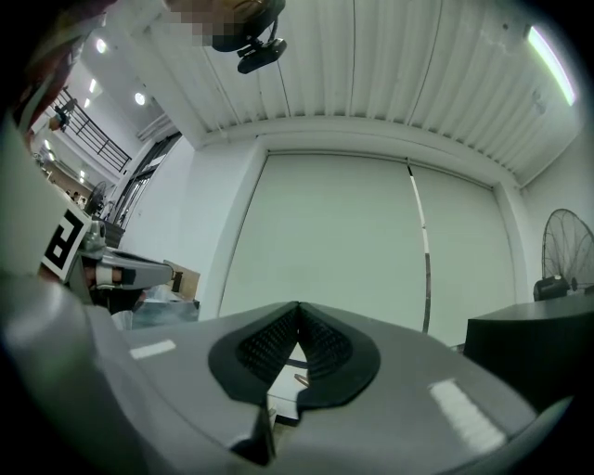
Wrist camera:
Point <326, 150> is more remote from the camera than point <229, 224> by 1.0 ft.
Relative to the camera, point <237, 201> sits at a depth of 4.0 ft.
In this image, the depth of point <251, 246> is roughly 4.0 ft.
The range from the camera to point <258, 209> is 4.4 ft.
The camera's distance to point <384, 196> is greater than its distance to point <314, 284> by 0.6 ft.
